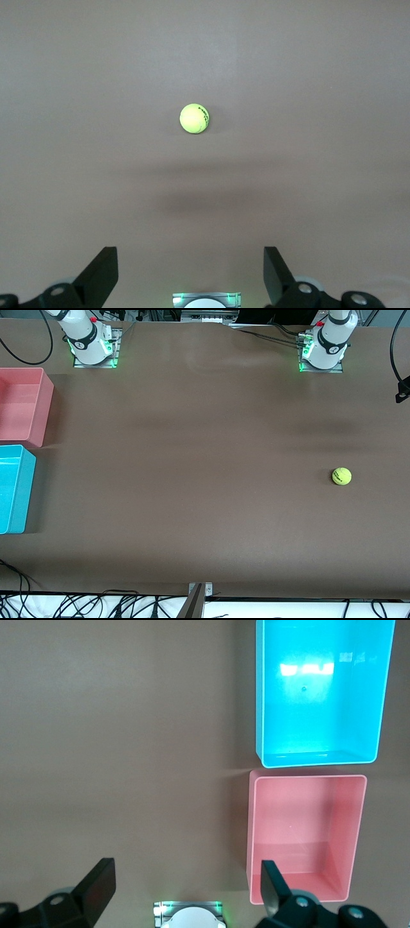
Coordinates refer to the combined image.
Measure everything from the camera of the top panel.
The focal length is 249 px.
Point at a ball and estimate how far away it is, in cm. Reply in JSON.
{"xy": [194, 119], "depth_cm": 53.8}
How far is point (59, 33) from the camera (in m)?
0.547
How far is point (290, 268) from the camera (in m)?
0.676
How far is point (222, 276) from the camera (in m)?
0.681
